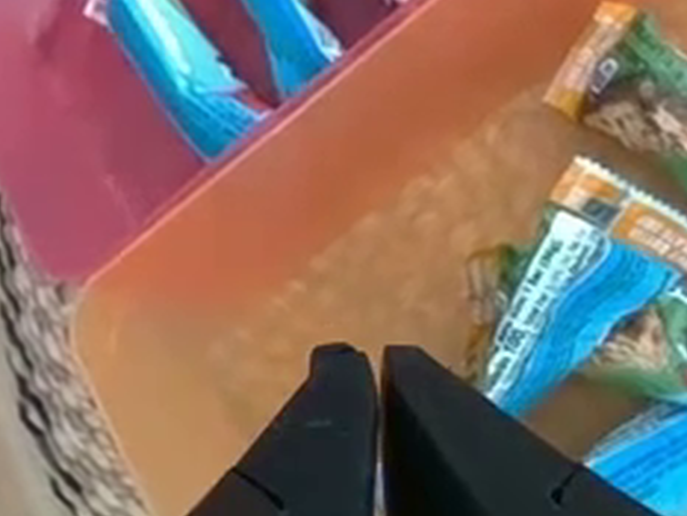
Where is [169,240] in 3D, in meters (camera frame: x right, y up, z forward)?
(-0.053, 0.006, 0.290)

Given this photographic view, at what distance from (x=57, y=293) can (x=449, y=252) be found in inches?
6.38

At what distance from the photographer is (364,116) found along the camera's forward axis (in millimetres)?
291

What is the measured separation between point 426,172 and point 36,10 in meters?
0.202

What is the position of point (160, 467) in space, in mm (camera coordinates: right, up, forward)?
(-53, -60, 278)

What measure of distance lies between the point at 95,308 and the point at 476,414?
0.725ft

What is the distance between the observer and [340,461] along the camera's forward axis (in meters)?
0.076

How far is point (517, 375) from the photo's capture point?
24.7 centimetres

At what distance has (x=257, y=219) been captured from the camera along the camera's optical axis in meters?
0.304

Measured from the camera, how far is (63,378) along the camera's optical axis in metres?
0.369

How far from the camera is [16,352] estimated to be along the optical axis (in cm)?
38.3

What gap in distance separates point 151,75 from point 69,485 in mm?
156

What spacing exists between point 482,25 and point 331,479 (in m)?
0.233

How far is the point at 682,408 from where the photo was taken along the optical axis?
0.261m

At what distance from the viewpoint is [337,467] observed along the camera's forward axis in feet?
0.247

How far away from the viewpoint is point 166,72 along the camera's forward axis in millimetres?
352

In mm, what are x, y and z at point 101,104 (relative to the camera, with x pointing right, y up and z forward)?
(-101, 64, 395)

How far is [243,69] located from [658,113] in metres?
0.155
